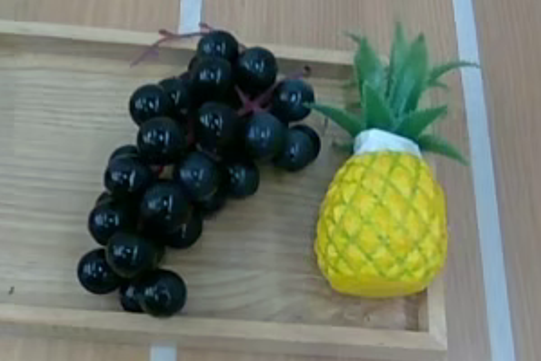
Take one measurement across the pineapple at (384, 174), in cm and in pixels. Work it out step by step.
Real span ≈ 12.9 cm
Edge pixels: (371, 297), (401, 28)
Span in pixels = √((401 − 371)² + (297 − 28)²) = 271 px
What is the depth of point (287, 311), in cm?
33.0
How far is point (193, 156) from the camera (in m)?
0.300
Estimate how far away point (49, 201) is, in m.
0.342
